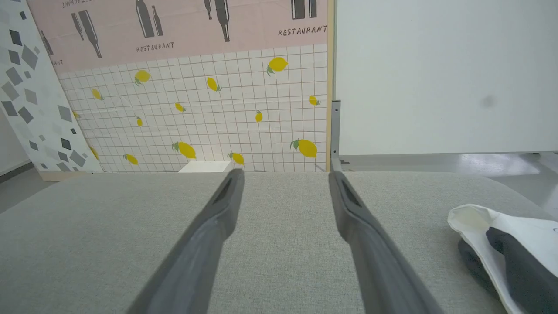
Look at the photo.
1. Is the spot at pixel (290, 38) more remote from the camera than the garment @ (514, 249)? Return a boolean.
true
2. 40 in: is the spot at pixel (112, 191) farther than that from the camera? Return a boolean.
false
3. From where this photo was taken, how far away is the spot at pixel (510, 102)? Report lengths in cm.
88.4 cm
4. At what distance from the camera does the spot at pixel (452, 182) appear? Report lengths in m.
0.385 m
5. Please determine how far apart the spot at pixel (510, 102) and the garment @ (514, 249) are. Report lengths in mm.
1096 mm
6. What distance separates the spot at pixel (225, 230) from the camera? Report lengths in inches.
3.1 in
